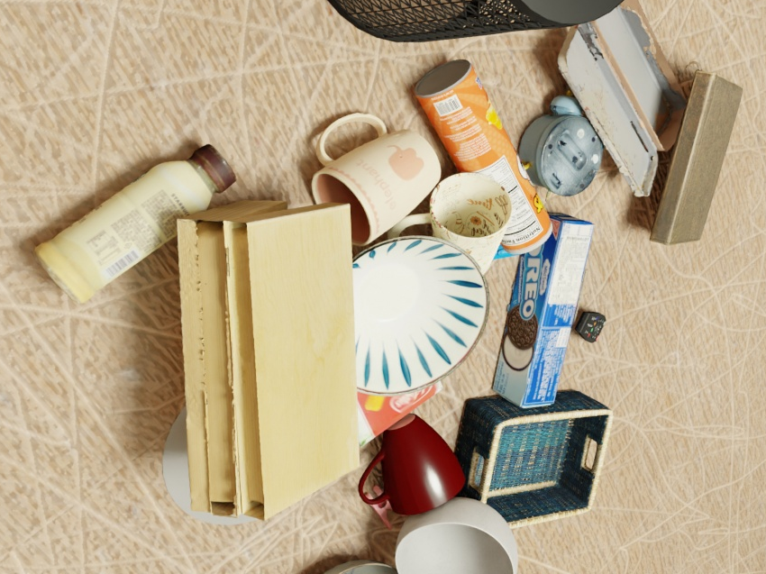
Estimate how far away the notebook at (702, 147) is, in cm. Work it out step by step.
Edges: (718, 76), (669, 244)
True span ≈ 21.5 cm
Span in pixels = √((718 - 669)² + (244 - 76)²) = 175 px
Focal length ≈ 830 px
Depth = focal length × true span / span in pixels = 830 × 21.5 / 175 = 102.0 cm
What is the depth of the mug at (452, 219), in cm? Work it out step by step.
Edges: (395, 224), (493, 261)
True span ≈ 10.7 cm
Span in pixels = √((493 - 395)² + (261 - 224)²) = 105 px
Depth = focal length × true span / span in pixels = 830 × 10.7 / 105 = 84.6 cm
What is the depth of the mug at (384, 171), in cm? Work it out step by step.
Edges: (351, 239), (438, 157)
True span ≈ 11.3 cm
Span in pixels = √((438 - 351)² + (239 - 157)²) = 120 px
Depth = focal length × true span / span in pixels = 830 × 11.3 / 120 = 78.2 cm
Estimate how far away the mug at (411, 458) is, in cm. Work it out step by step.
Edges: (364, 502), (447, 444)
True span ≈ 11.0 cm
Span in pixels = √((447 - 364)² + (502 - 444)²) = 101 px
Depth = focal length × true span / span in pixels = 830 × 11.0 / 101 = 90.4 cm
